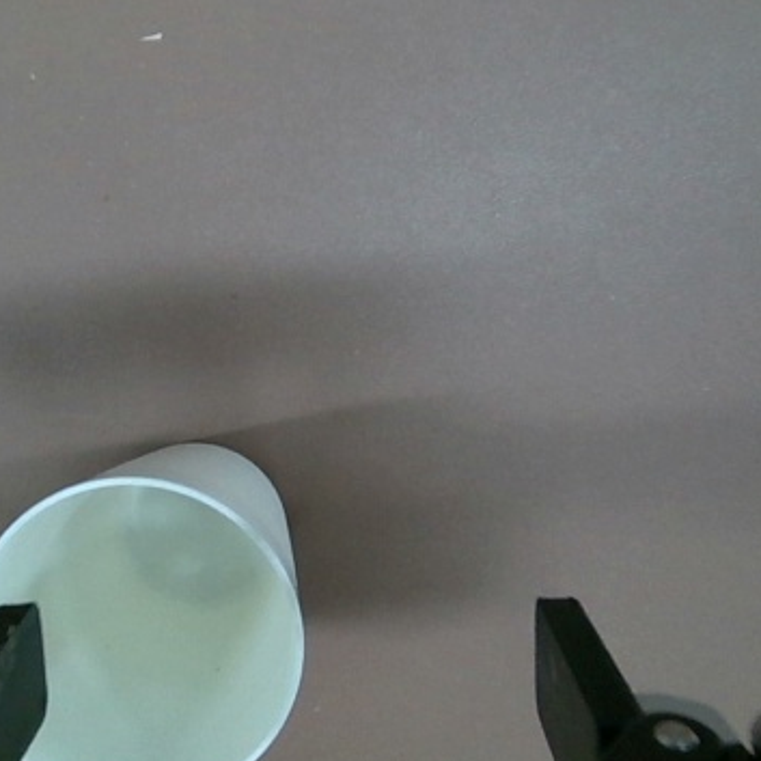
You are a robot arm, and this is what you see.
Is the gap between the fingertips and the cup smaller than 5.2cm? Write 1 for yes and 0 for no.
0
